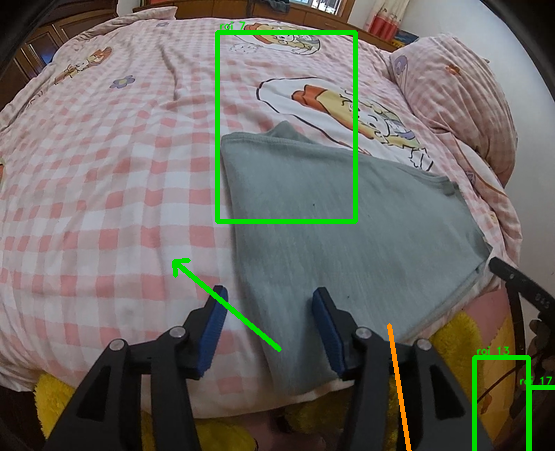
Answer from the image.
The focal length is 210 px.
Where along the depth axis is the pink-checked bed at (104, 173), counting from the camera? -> About 14.2 centimeters
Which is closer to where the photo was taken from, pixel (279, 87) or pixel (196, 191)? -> Pixel (196, 191)
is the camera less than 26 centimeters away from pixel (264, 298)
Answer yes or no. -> Yes
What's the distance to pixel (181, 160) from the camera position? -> About 16.4 centimeters
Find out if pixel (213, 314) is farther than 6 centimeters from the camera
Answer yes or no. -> Yes
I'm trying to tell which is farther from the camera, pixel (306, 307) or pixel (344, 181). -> Pixel (344, 181)
